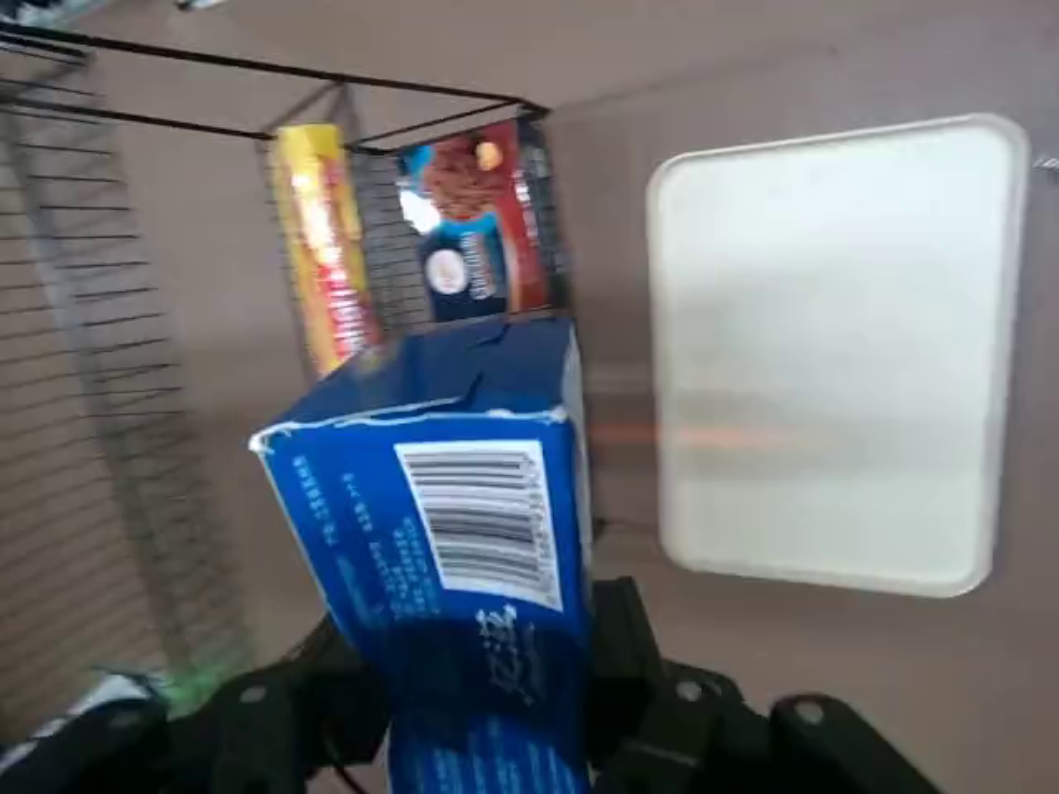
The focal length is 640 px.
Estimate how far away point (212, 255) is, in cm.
75.6
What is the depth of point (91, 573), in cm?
102.9
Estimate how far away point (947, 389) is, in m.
0.499
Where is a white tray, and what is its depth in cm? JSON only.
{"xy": [833, 272], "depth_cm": 51.0}
